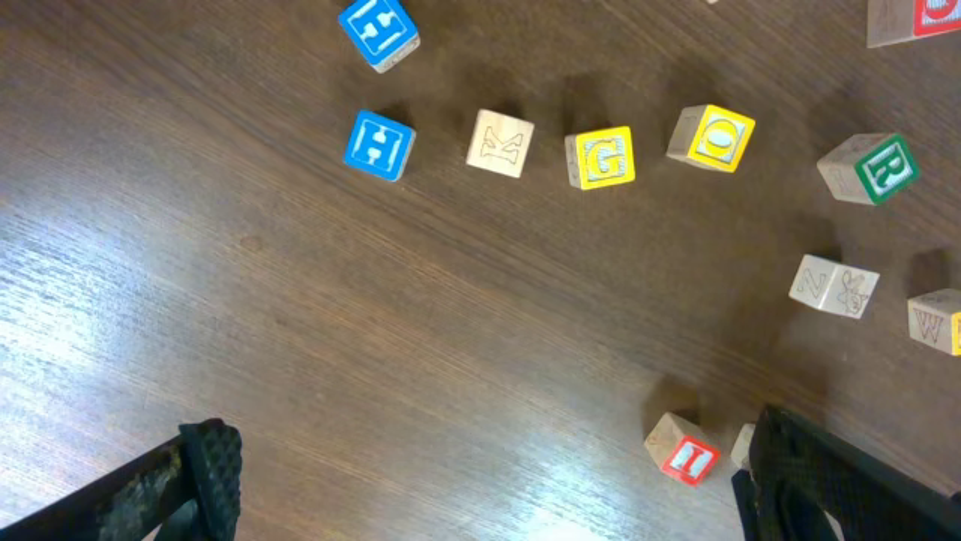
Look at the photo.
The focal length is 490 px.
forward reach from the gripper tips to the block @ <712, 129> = 0.20 metres
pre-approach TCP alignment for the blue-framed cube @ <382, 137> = left: 0.05 metres, then up: 0.02 metres
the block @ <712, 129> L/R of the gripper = right
